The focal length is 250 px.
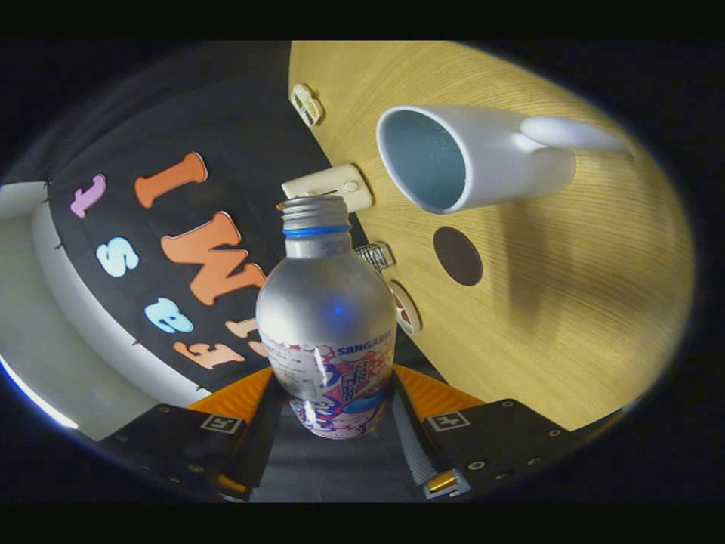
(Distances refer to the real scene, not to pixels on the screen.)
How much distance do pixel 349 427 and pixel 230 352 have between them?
1.22 meters

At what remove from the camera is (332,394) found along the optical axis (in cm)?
9.6

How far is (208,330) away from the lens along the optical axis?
0.95 m

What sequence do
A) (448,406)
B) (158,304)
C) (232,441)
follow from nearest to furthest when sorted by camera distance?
1. (232,441)
2. (448,406)
3. (158,304)

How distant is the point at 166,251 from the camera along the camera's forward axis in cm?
68.7

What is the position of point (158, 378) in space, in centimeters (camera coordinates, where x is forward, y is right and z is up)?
(108.4, -133.7, -82.0)

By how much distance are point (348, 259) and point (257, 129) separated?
76.9 cm

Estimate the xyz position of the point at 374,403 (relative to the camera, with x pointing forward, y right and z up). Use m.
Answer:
(0.112, 0.009, -0.077)

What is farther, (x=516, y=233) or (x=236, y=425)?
(x=516, y=233)

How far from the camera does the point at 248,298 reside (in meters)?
0.93

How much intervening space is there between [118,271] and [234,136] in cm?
76.3

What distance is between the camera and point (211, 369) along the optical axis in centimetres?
110.0

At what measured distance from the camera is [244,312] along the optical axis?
3.150 ft

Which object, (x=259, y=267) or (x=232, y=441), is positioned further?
(x=259, y=267)

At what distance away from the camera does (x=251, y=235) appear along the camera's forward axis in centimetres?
78.5

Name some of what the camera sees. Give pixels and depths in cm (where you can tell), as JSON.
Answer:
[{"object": "white ceramic cup", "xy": [471, 158]}, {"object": "bottle", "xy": [327, 325], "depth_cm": 8.5}, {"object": "wooden tabletop", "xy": [584, 302]}]

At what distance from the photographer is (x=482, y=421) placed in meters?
0.07

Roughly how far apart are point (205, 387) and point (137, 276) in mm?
984
